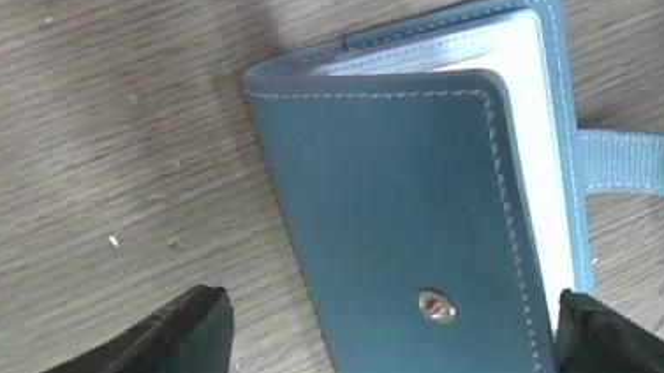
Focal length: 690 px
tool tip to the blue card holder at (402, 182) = 3 centimetres
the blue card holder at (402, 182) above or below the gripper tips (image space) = above
